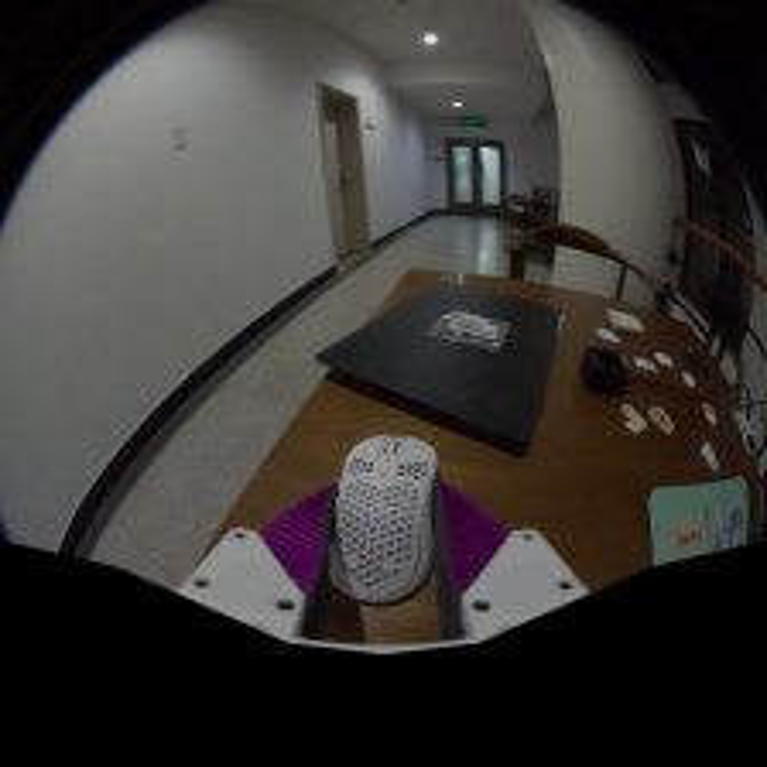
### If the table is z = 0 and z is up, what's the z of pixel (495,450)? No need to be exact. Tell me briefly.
Its height is 0cm.

